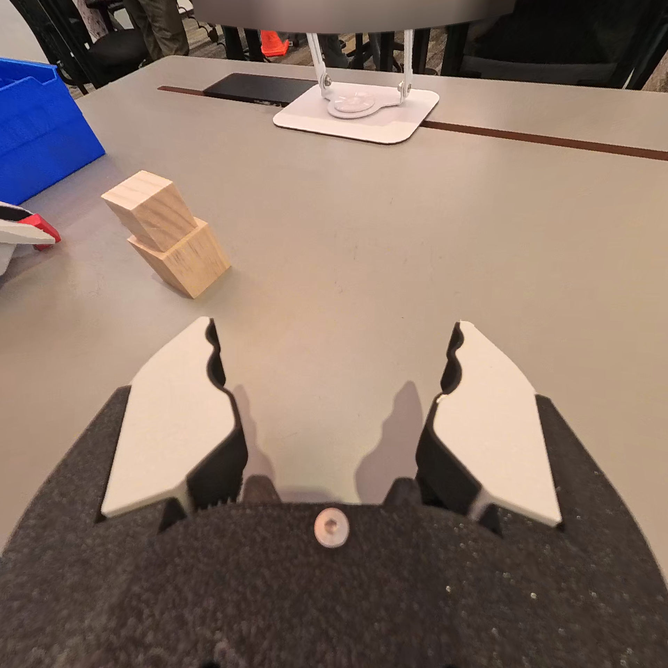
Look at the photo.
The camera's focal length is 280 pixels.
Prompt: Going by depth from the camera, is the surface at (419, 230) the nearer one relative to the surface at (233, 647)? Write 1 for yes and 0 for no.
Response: 0

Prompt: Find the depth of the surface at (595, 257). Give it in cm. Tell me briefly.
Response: Estimated at 24.4 cm.

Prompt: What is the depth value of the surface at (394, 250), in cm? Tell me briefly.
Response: Roughly 27.2 cm.

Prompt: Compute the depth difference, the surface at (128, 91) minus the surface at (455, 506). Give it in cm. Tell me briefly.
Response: The surface at (128, 91) is farther by 52.7 cm.

